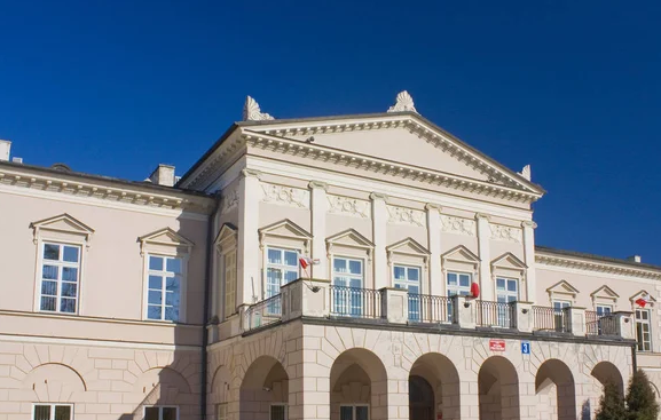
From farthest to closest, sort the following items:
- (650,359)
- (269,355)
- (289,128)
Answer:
(650,359)
(289,128)
(269,355)

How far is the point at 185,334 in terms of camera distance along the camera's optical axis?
25236mm

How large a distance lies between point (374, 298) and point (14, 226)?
34.6ft

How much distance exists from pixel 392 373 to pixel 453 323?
287cm

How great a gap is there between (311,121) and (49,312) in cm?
983

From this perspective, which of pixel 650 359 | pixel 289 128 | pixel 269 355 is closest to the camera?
pixel 269 355

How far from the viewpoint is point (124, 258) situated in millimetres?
24838

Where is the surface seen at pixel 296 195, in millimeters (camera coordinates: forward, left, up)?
(25437, 1083, 470)

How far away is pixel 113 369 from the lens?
78.1ft

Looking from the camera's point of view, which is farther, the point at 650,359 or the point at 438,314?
the point at 650,359

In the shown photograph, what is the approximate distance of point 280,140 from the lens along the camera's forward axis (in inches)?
986

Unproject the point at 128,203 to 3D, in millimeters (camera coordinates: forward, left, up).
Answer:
(25254, 6306, 215)

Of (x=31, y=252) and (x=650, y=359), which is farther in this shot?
(x=650, y=359)

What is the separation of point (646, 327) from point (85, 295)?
26.3 meters

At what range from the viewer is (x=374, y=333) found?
21433 millimetres

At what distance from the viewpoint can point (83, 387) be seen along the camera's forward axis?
2334 cm

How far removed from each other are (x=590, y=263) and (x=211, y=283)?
18.4 metres

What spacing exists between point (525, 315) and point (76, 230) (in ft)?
45.6

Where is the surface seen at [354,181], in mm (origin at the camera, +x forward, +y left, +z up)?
(26699, -796, 948)

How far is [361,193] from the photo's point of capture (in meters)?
26.7

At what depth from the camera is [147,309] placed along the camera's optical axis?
2492 centimetres

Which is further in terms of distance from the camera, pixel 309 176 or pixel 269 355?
pixel 309 176

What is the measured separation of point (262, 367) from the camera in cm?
2346
